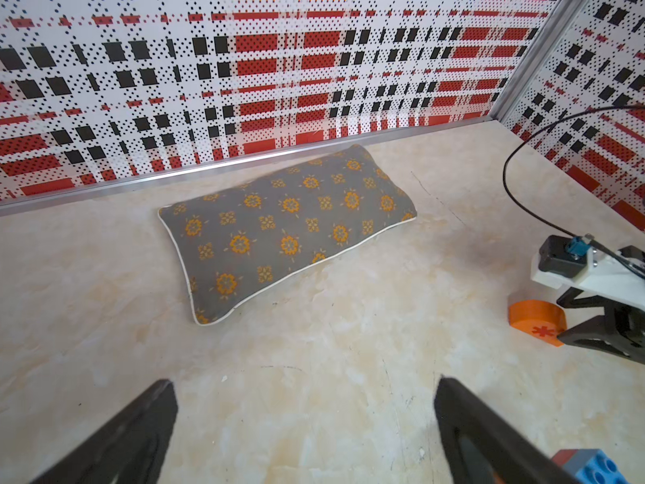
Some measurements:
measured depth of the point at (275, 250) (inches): 13.5
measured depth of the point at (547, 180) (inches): 24.5
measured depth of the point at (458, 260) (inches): 17.9
